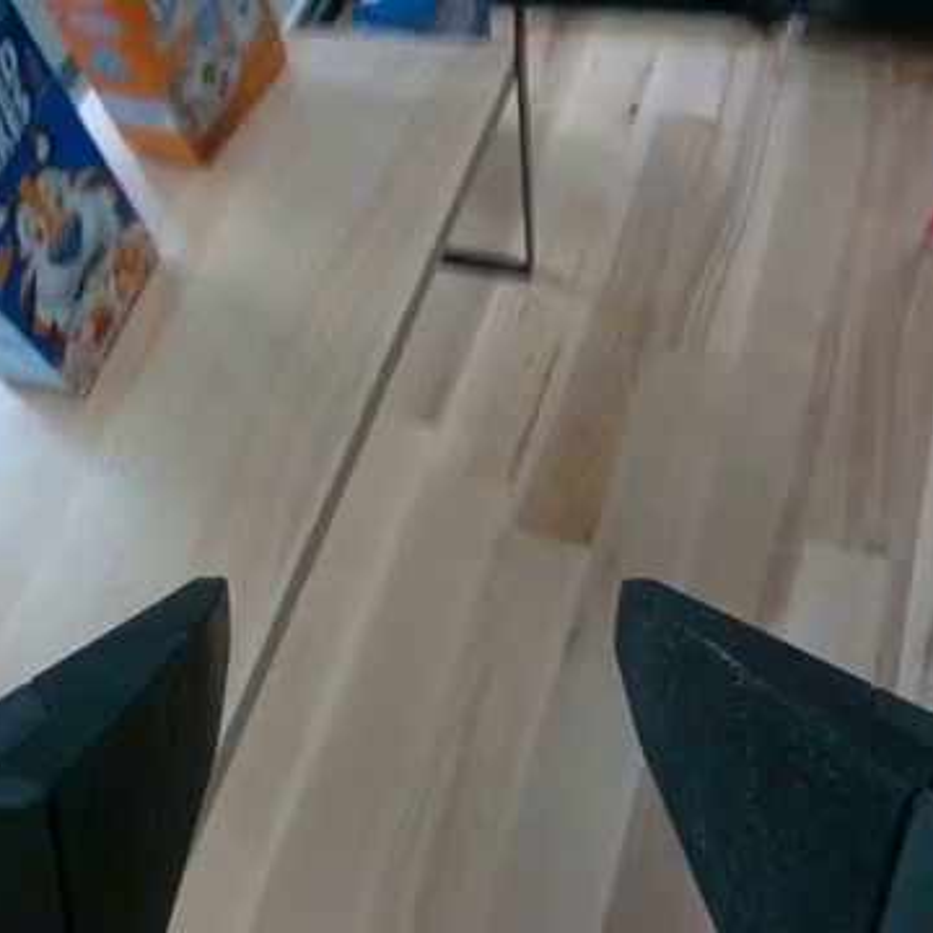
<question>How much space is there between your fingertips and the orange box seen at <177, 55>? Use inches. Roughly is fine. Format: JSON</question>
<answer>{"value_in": 11}</answer>
